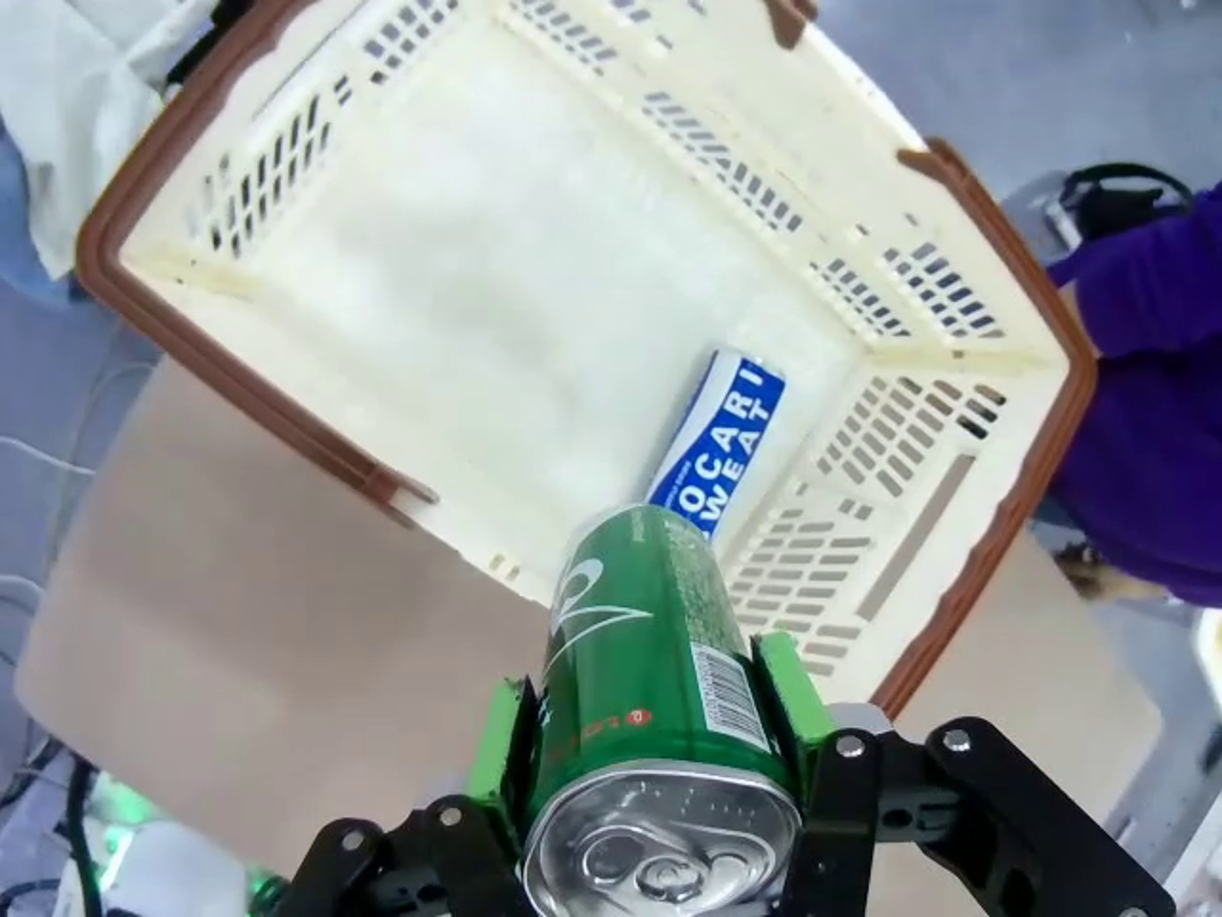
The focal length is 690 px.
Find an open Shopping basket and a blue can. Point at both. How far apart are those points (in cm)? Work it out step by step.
Open Shopping basket: at (480, 287), depth ≈ 39.7 cm
Blue can: at (716, 446), depth ≈ 41.9 cm
Offset in the image plane ≈ 17.2 cm
Depth offset = 41.9 - 39.7 = 2.2 cm
Straight-line distance = √(offset in the image plane² + depth offset²) = √(17.2² + 2.2²) = 17.3 cm
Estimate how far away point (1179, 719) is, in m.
2.071
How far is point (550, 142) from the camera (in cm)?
38.7
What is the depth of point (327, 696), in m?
0.428
